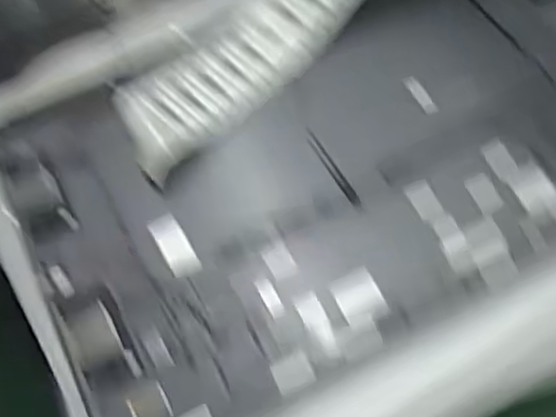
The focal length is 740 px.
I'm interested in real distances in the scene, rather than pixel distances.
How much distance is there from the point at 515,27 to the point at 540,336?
14.9 centimetres

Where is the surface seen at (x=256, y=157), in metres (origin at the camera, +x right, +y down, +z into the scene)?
(-0.008, -0.020, 0.293)

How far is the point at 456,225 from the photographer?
265mm

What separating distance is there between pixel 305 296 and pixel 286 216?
3.5cm

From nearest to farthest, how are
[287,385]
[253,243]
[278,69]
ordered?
[287,385]
[253,243]
[278,69]

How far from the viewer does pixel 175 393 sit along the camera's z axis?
246 millimetres

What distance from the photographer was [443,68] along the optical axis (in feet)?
0.991

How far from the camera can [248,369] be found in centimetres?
24.5

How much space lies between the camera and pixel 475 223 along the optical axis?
0.863 ft

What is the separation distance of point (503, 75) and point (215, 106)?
0.119m

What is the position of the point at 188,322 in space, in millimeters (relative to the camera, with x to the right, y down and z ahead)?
(-31, 40, 259)

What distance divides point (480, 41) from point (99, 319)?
0.187 m

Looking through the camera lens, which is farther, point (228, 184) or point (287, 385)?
point (228, 184)

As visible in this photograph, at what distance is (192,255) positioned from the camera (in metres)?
0.274

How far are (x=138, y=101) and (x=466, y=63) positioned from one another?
135 millimetres

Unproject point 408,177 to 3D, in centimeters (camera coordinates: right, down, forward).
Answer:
(5.0, -1.2, 27.7)

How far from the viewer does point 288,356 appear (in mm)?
245

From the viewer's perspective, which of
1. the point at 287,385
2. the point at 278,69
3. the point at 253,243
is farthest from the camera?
the point at 278,69

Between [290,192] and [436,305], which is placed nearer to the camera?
[436,305]

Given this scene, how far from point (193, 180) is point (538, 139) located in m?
0.136

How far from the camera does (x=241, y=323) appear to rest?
0.254 metres

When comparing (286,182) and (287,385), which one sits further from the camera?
(286,182)

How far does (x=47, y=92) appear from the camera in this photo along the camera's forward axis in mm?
325
